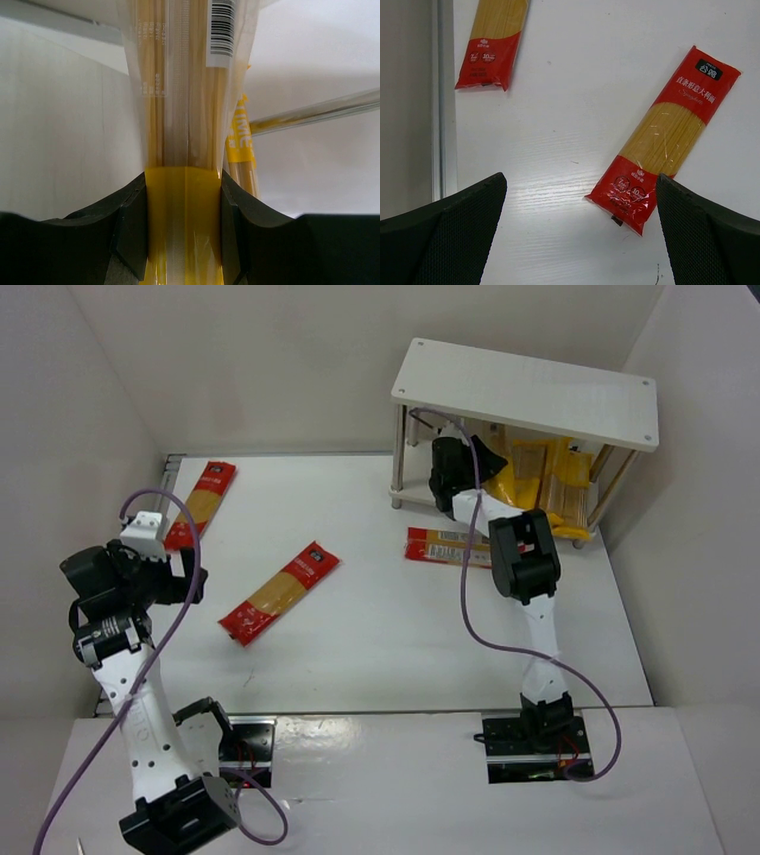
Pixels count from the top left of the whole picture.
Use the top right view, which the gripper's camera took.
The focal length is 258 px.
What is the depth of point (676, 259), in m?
0.111
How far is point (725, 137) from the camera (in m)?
0.385
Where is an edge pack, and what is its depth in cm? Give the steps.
Location: (494, 38)
Opposite edges: (471, 33), (518, 45)
Size in the image = √((518 - 471)² + (45 - 33)²) = 49 px
Physical size ≈ 7.4 cm
Depth = focal length × physical size / size in the image = 258 × 7.4 / 49 = 39.0 cm
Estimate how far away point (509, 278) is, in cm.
34.3
